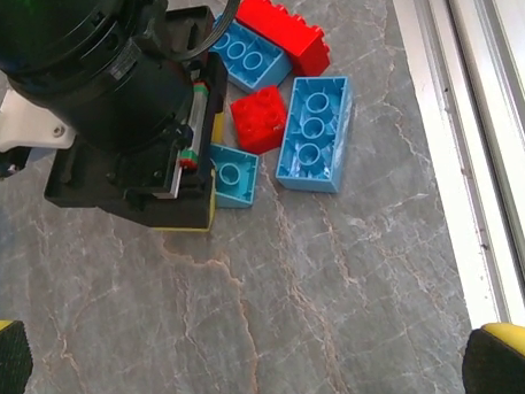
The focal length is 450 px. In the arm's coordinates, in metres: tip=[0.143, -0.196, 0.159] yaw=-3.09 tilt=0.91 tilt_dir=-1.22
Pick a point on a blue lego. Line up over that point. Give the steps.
Blue lego: at (314, 140)
Where the gripper would land: (360, 356)
Error right in the picture ≈ -0.010 m
Error up in the picture ≈ 0.112 m
Picture right, in the arm's axes = (cos(yaw), sin(yaw)) = (cos(-3.09), sin(-3.09)) = (-0.999, -0.052)
Picture up, in the arm's axes = (-sin(yaw), cos(yaw)) = (0.052, -0.999)
Move = error right · picture right + error up · picture up = -0.010 · (-0.999, -0.052) + 0.112 · (0.052, -0.999) = (0.016, -0.111) m
Goal = tip + move = (0.143, -0.196) + (0.016, -0.111) = (0.159, -0.307) m
Length of the move = √(0.016² + (-0.111)²) = 0.112 m
Lined up already (within 0.02 m)? 0.112 ≥ 0.02, so no
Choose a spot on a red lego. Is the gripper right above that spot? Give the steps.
Red lego: at (301, 41)
Where the gripper would land: (360, 356)
Error right in the picture ≈ -0.011 m
Error up in the picture ≈ 0.174 m
Picture right, in the arm's axes = (cos(yaw), sin(yaw)) = (cos(-3.09), sin(-3.09)) = (-0.999, -0.052)
Picture up, in the arm's axes = (-sin(yaw), cos(yaw)) = (0.052, -0.999)
Move = error right · picture right + error up · picture up = -0.011 · (-0.999, -0.052) + 0.174 · (0.052, -0.999) = (0.020, -0.173) m
Goal = tip + move = (0.143, -0.196) + (0.020, -0.173) = (0.163, -0.369) m
Length of the move = √(0.020² + (-0.173)²) = 0.174 m
Lined up (within 0.02 m)? 0.174 ≥ 0.02, so no
